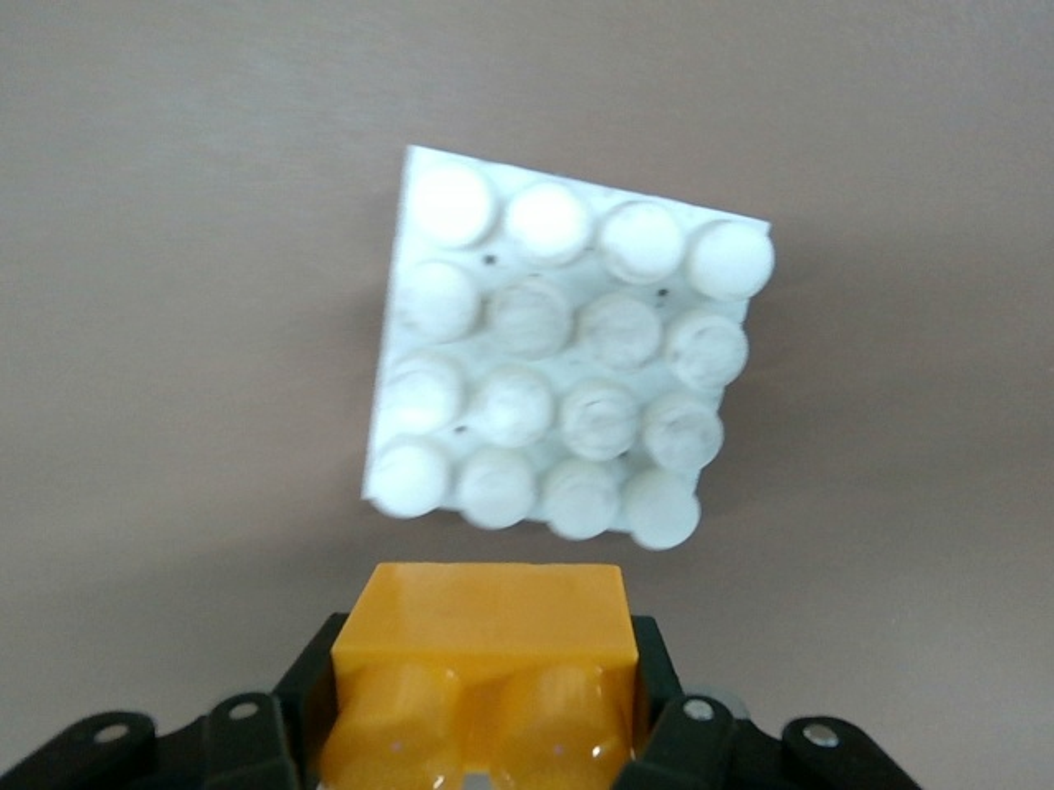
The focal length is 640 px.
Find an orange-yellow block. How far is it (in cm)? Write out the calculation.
Pixel: (496, 667)
Endpoints: (336, 676), (634, 676)
Apparent span = 634 - 336 = 298 px
Real span ~ 6.1 cm
Depth = focal length * real span / apparent span = 640 * 6.1 / 298 = 13.1 cm
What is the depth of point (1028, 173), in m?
0.233
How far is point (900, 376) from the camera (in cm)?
25.3
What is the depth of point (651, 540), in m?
0.239
